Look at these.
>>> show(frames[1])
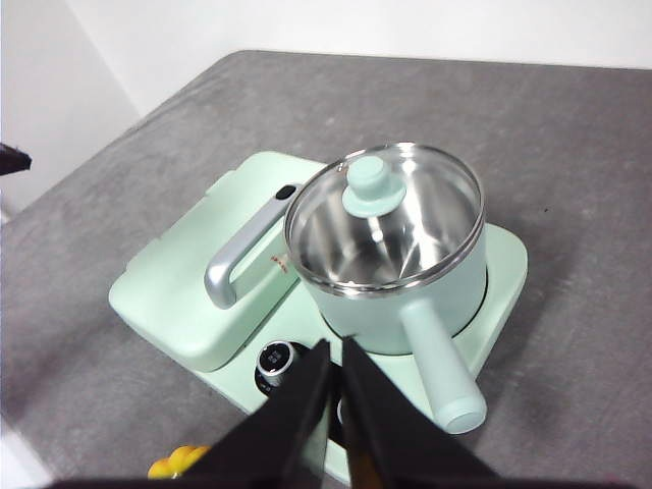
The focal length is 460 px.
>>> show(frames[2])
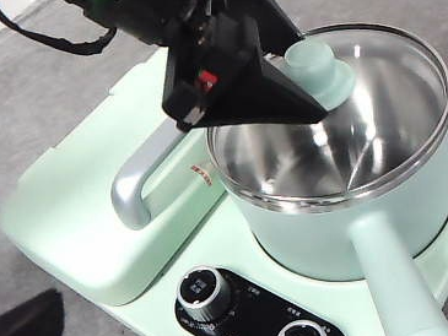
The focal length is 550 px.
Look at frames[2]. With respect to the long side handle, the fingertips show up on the left side of the frame.
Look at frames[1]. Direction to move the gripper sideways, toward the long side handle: left.
